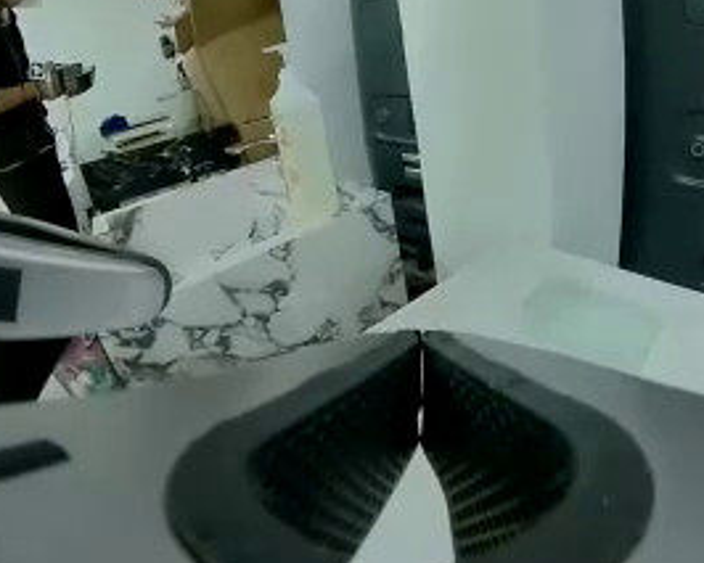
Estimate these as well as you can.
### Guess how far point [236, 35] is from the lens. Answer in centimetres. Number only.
116.0

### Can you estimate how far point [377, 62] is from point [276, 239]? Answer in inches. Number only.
24.8

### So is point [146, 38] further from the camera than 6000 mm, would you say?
No.

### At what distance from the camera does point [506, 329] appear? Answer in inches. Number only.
14.9

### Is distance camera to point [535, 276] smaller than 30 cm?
No.

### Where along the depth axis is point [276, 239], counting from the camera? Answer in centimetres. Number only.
59.0

